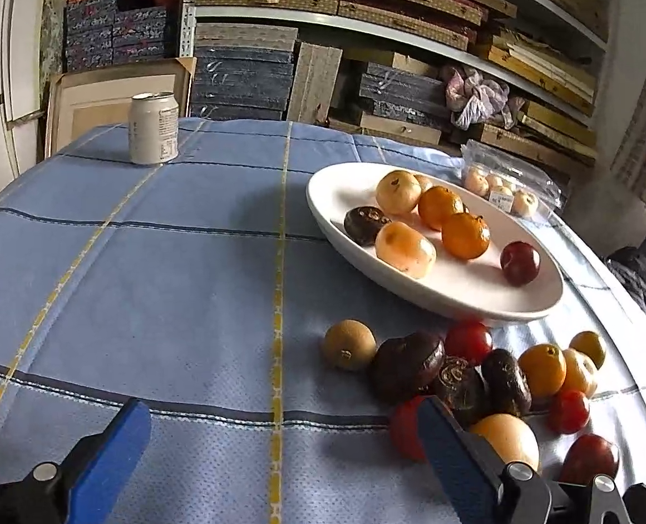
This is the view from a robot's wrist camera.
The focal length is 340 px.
depth of pixel <211, 139>
Tell me briefly. -> 49.4 centimetres.
Is pixel <271, 150> more distant from the camera than 25 centimetres? -> Yes
What's the length of the vector from pixel <250, 155> to pixel <428, 69>? Tell me briefly. -> ~123.7 centimetres
